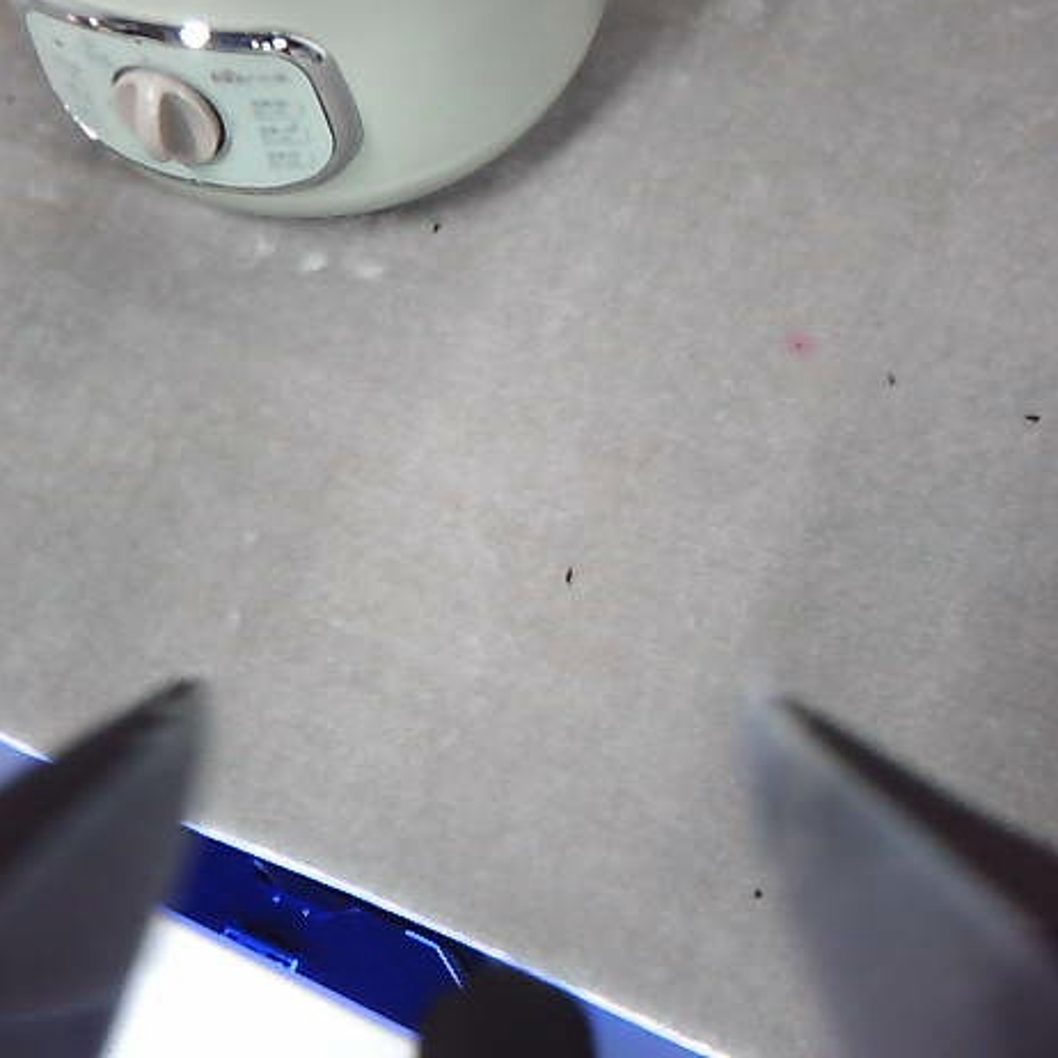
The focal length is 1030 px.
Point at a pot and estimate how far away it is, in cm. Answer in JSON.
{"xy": [408, 97], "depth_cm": 37.0}
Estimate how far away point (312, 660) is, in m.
0.378
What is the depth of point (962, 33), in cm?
45.9
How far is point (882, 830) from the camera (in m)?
0.097
